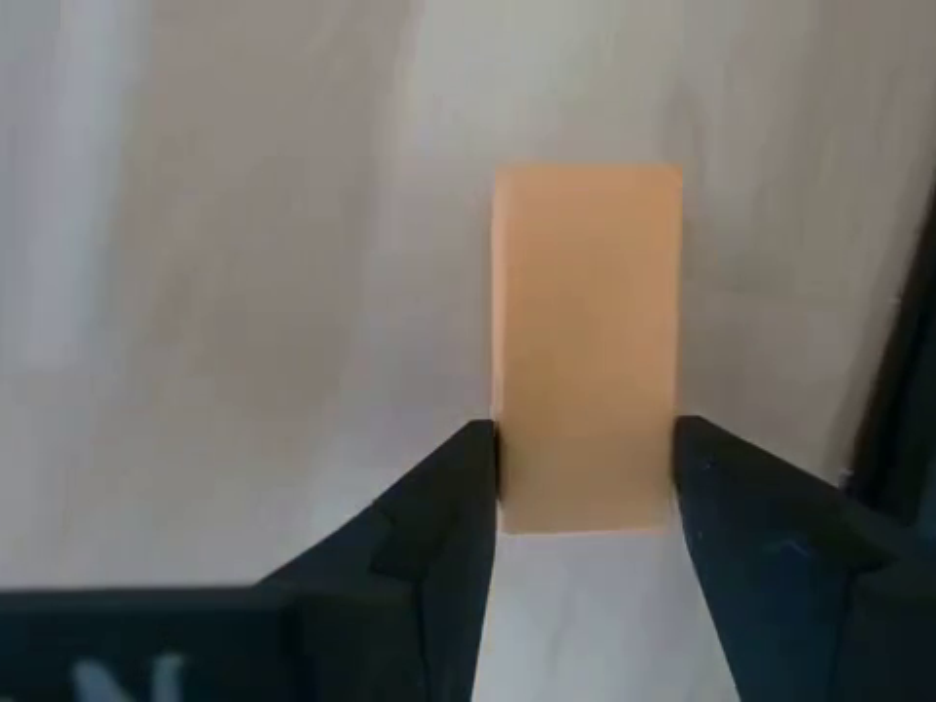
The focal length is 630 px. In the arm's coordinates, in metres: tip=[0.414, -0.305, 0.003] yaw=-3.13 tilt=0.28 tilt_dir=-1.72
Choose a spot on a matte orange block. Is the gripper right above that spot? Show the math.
Matte orange block: at (584, 371)
Spot straight below the gripper: (585, 457)
Gap right in the picture ≈ -0.002 m
Gap up in the picture ≈ 0.016 m
Picture right, in the arm's axes = (cos(yaw), sin(yaw)) = (cos(-3.13), sin(-3.13)) = (-1.000, -0.012)
Picture up, in the arm's axes = (-sin(yaw), cos(yaw)) = (0.012, -1.000)
Move = gap right · picture right + gap up · picture up = -0.002 · (-1.000, -0.012) + 0.016 · (0.012, -1.000) = (0.002, -0.016) m
New position = tip + move = (0.414, -0.305) + (0.002, -0.016) = (0.416, -0.321) m
Distance to move = √(0.002² + (-0.016)²) = 0.016 m
Lined up (within 0.02 m)? 0.016 < 0.02, so yes
